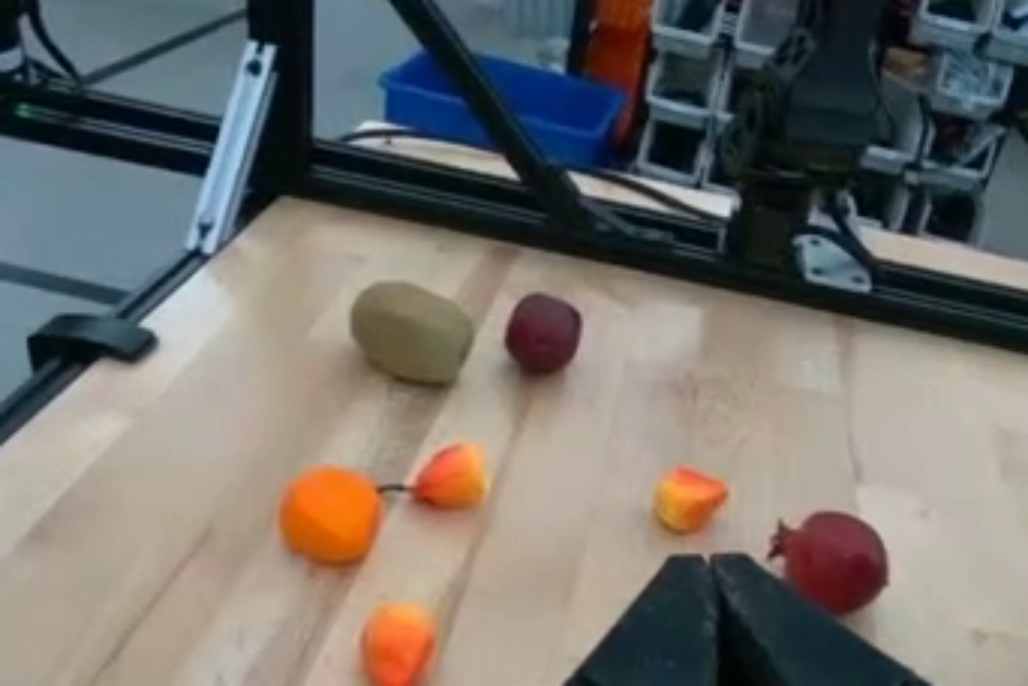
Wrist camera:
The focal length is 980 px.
Would pushing the red fruit @ (x=828, y=546) to the right, as seen from the camera, move it toward the brown-green oval fruit @ (x=413, y=332)?

No

If a box is put right beside the brown-green oval fruit @ (x=413, y=332) on its left-hand side in the picture, is it horizontally closer to the red fruit @ (x=828, y=546) than the brown-green oval fruit @ (x=413, y=332) is?

No

